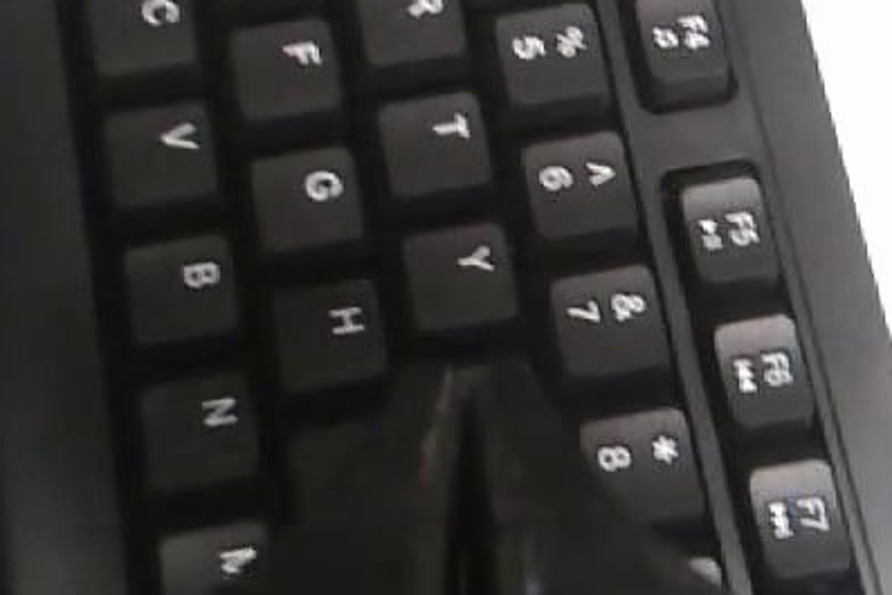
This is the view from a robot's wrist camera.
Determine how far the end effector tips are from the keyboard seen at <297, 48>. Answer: 7.0 centimetres
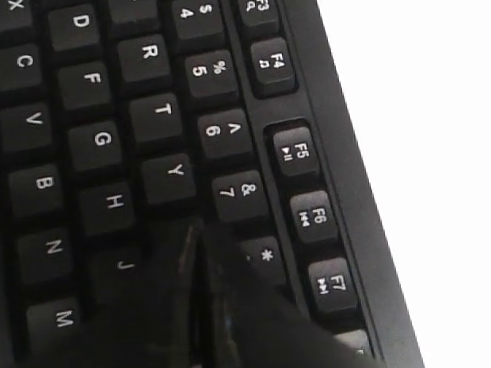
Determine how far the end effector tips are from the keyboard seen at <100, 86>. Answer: 6.5 centimetres
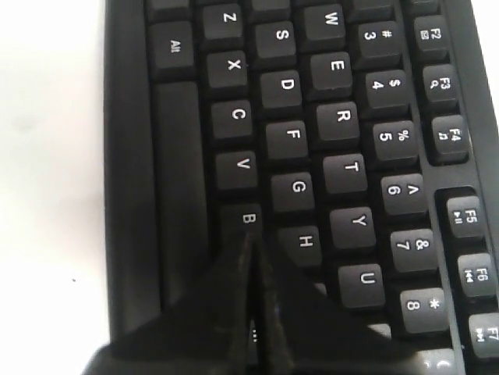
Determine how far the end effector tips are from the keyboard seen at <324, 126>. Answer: 5.9 centimetres
